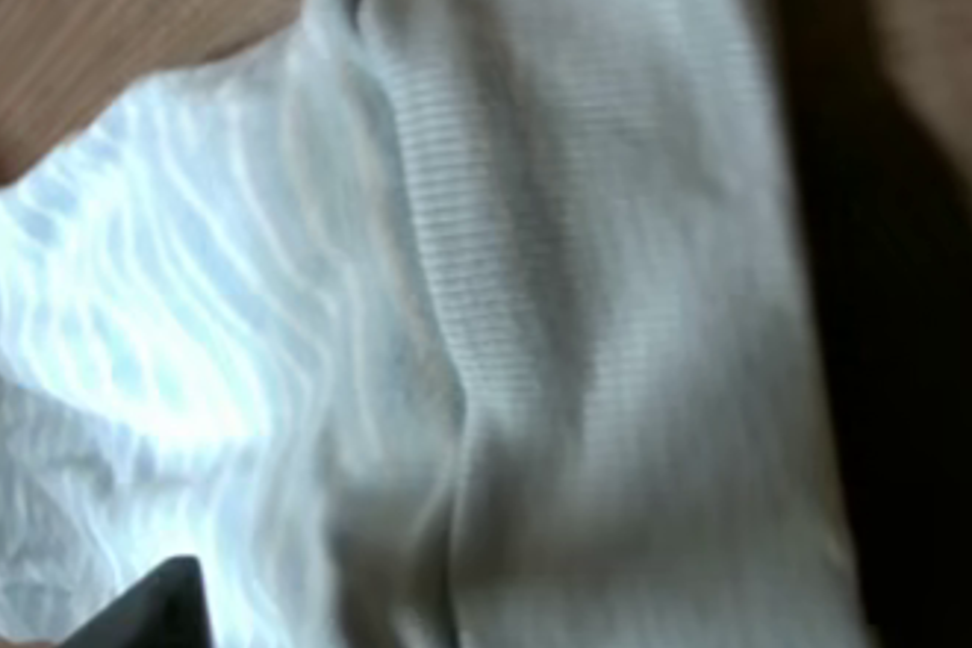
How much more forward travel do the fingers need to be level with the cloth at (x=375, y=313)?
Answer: 2.3 centimetres
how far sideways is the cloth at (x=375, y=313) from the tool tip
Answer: 1.2 centimetres left
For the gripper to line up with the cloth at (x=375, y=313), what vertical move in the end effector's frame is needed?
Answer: 2.1 centimetres up
